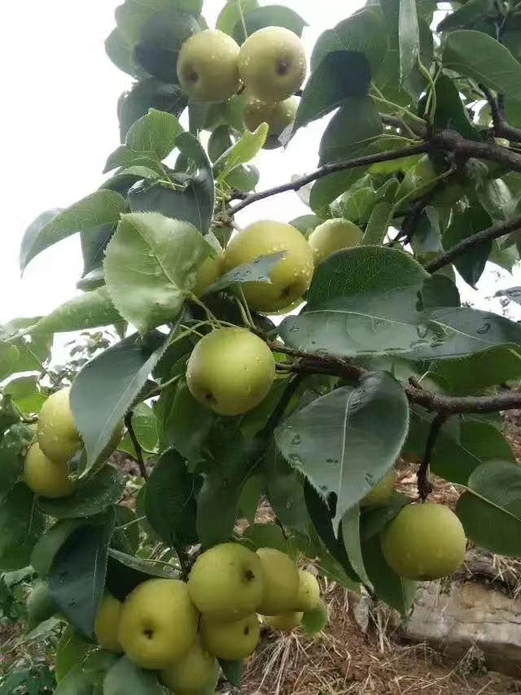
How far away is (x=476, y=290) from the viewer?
816 mm

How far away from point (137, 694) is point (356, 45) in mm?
635

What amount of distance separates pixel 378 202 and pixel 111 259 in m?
0.45

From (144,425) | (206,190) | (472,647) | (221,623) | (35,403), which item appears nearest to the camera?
(206,190)

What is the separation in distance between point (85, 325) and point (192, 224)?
116mm

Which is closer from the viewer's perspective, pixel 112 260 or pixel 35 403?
pixel 112 260

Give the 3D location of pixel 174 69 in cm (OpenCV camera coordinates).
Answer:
(-10, -31, 71)

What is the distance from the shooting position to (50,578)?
62 cm

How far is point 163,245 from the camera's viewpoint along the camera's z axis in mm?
426

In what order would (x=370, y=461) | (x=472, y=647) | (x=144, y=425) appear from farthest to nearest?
(x=472, y=647) > (x=144, y=425) > (x=370, y=461)

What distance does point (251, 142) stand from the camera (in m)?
0.52

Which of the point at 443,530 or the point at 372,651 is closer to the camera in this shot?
the point at 443,530

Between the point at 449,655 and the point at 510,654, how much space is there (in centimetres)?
15

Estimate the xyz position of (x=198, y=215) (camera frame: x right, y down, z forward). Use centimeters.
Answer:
(-5, -11, 51)

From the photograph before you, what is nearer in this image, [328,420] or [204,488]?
[328,420]

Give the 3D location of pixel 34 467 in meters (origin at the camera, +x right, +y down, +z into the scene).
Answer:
(-0.22, 0.12, 0.61)

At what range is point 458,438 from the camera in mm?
612

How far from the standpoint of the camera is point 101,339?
211 cm

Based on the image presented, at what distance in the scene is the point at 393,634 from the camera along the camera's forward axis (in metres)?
1.67

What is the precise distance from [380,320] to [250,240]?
0.12m

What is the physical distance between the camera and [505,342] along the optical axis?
1.45ft

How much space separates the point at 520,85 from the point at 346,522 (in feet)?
1.45

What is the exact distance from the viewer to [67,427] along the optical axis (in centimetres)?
55
